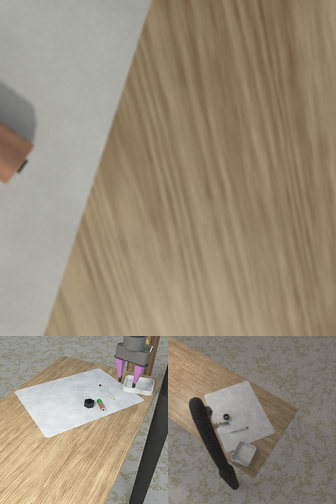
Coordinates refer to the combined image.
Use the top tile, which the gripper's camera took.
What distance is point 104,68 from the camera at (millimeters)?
247 mm
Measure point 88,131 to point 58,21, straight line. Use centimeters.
4.2 cm
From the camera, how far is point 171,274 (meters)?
0.281 m
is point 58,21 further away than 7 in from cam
yes
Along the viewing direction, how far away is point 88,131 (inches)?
10.2 in
